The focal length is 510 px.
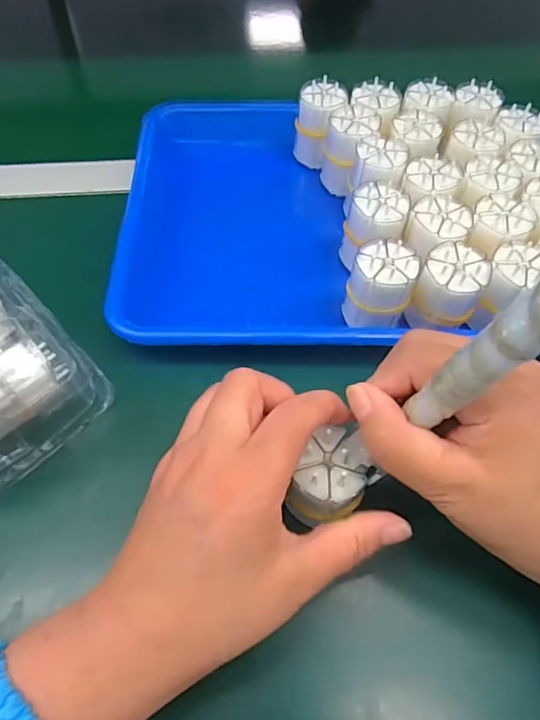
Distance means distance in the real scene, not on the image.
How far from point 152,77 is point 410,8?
75.8cm

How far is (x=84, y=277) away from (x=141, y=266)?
0.285 ft

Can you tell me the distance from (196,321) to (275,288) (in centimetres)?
7.0

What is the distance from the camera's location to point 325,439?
250 mm

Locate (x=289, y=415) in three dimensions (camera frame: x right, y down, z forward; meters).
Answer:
(0.009, 0.024, 0.222)

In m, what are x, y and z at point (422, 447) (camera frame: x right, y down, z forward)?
(0.062, 0.035, 0.205)

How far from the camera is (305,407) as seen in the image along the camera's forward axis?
0.749ft

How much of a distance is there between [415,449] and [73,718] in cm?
16.2

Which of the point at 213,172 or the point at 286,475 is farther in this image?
the point at 213,172

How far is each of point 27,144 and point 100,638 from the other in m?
1.365

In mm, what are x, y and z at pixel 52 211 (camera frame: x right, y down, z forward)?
(-198, -135, 463)

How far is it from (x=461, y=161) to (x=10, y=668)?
387mm

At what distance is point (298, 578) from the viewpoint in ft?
0.681

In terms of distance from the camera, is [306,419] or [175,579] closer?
[175,579]

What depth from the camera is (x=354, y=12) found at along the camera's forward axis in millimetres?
1491

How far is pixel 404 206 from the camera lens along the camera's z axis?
332 mm

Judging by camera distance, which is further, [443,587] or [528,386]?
[443,587]

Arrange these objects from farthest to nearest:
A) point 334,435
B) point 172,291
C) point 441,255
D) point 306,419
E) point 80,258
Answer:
point 80,258 > point 172,291 > point 441,255 > point 334,435 > point 306,419

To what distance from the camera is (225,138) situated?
46.1cm

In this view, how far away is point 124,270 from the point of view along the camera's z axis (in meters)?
0.344

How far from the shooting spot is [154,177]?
0.406 m

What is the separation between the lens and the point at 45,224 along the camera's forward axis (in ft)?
1.479

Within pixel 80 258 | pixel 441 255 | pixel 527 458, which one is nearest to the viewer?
pixel 527 458
